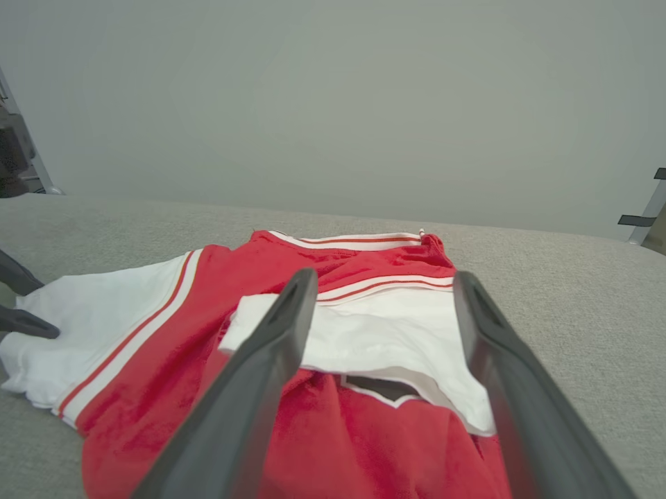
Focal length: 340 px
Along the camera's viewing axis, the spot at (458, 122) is 0.536 metres out.
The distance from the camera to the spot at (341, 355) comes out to 0.152 metres.
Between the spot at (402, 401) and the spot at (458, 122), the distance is 0.516 metres.
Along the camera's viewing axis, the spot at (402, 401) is 0.136 metres out.
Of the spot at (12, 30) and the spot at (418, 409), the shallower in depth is the spot at (418, 409).
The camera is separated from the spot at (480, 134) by 0.539 metres.
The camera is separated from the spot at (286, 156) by 0.627 metres.
